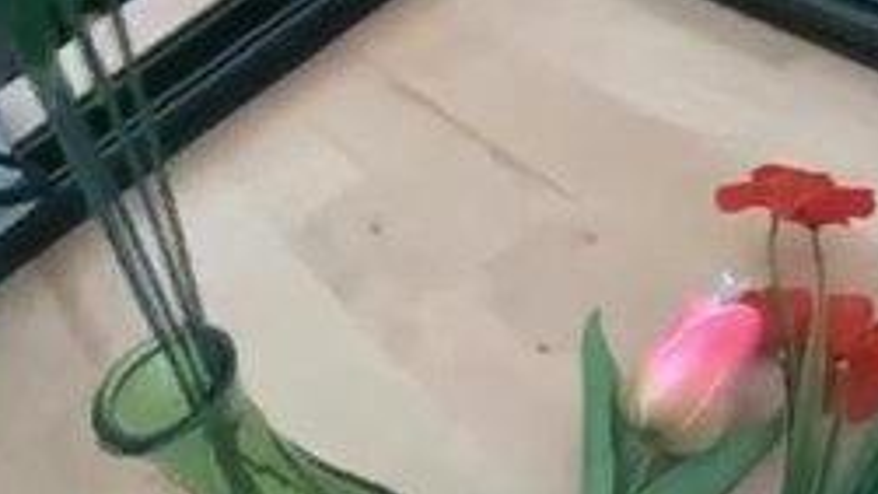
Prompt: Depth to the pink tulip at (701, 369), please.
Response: 32.7 cm.

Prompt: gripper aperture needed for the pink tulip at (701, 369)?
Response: 3.1 cm.

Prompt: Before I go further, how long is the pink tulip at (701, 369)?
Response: 5.1 cm.

